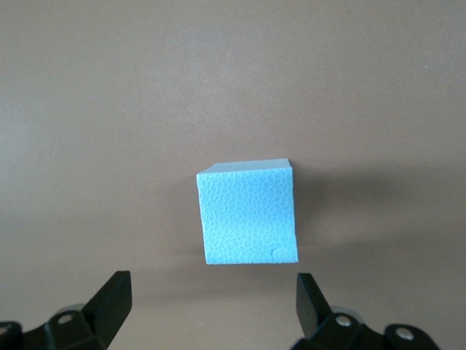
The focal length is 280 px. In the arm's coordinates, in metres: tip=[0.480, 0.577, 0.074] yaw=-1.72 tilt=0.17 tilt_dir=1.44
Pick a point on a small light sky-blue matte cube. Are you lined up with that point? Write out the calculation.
Small light sky-blue matte cube: at (246, 204)
Going straight down, the gripper lands at: (236, 236)
Gap right in the image ~ 0.017 m
Gap up in the image ~ 0.042 m
Image right, in the arm's axes = (cos(yaw), sin(yaw)) = (cos(-1.72), sin(-1.72)) = (-0.149, -0.989)
Image up, in the arm's axes = (-sin(yaw), cos(yaw)) = (0.989, -0.149)
Move = gap right * image right + gap up * image up = 0.017 * (-0.149, -0.989) + 0.042 * (0.989, -0.149) = (0.039, -0.023) m
New position = tip + move = (0.480, 0.577) + (0.039, -0.023) = (0.519, 0.554) m
Length of the move = sqrt(0.039**2 + (-0.023)**2) = 0.045 m
Lined up (within 0.02 m)? 0.045 >= 0.02, so no
